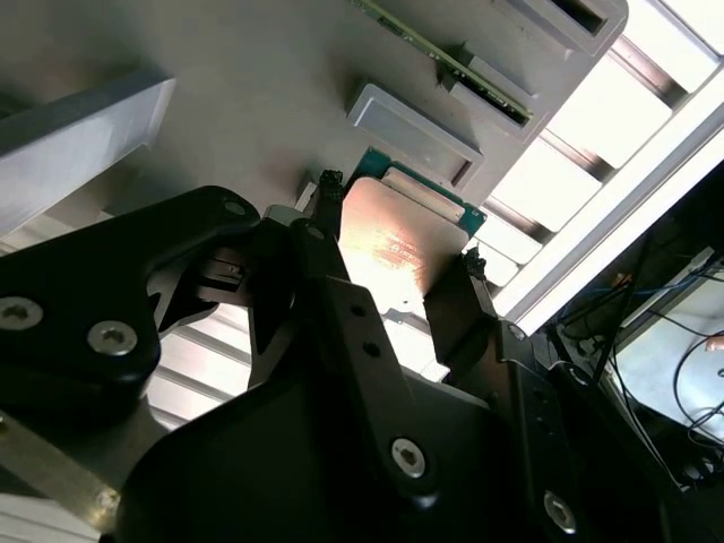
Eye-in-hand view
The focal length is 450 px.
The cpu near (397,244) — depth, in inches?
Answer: 5.9
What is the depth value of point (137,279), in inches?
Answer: 3.1
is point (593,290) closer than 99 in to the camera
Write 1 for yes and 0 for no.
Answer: 1
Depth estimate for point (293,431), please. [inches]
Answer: 2.7
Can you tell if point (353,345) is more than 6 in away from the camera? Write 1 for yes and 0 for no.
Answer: 0
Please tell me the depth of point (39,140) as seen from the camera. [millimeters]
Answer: 113
